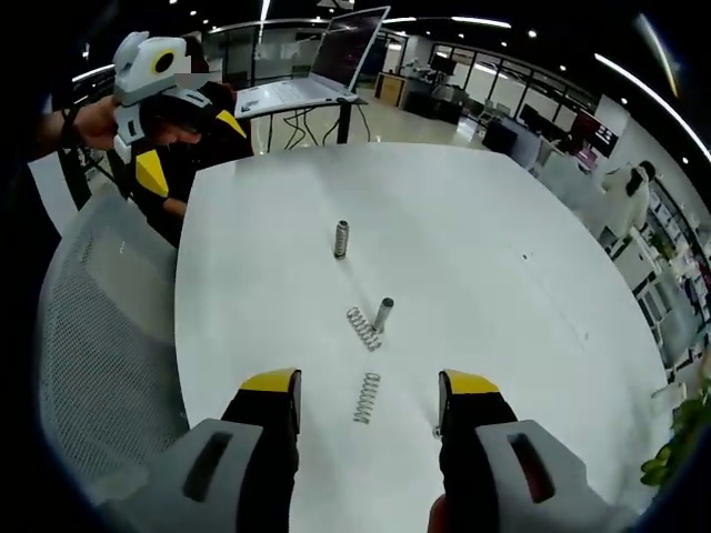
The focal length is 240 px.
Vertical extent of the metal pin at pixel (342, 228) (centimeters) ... 6
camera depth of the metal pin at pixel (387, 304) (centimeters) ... 21
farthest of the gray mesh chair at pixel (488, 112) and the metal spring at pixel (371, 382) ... gray mesh chair
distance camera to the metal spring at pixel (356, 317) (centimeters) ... 27
